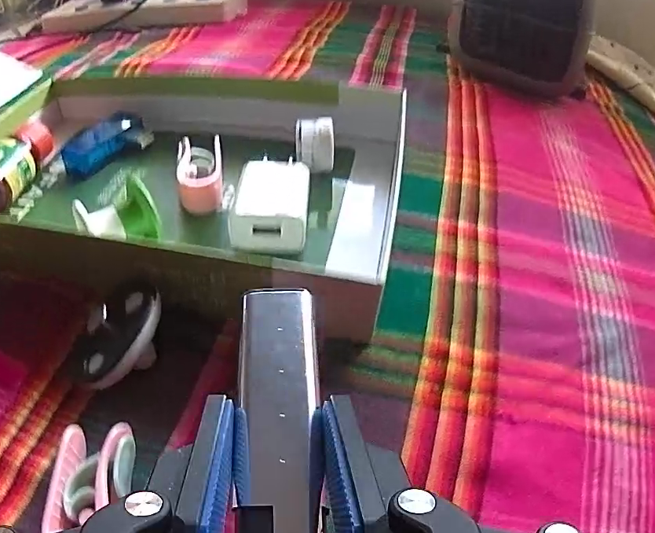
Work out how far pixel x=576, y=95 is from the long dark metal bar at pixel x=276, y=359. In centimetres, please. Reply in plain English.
Going straight from pixel x=576, y=95 to the long dark metal bar at pixel x=276, y=359 covers 39.4 cm.
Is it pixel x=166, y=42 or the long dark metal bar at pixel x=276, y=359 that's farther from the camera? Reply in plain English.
Of pixel x=166, y=42 and the long dark metal bar at pixel x=276, y=359, the one farther from the camera is pixel x=166, y=42.
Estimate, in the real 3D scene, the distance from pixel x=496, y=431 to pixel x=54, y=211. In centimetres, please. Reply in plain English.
The straight-line distance between pixel x=496, y=431 and pixel x=54, y=211 is 23.6 cm.
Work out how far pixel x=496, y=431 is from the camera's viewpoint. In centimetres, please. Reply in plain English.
Relative to the camera, pixel x=496, y=431 sits at a depth of 15.7 cm.
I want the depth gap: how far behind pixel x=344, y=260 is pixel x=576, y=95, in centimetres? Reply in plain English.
With pixel x=344, y=260 set to zero depth, pixel x=576, y=95 sits at 16.7 cm.
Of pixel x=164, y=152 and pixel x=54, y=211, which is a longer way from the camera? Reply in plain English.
Given pixel x=164, y=152 and pixel x=54, y=211, the farther one from the lens is pixel x=164, y=152.
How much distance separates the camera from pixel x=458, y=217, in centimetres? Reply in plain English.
Along the camera's viewing axis, pixel x=458, y=217 is 23.9 cm out.
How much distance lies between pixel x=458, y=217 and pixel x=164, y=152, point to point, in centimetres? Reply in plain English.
Measured in 3D, the distance from pixel x=458, y=217 to pixel x=164, y=152 is 17.0 cm.
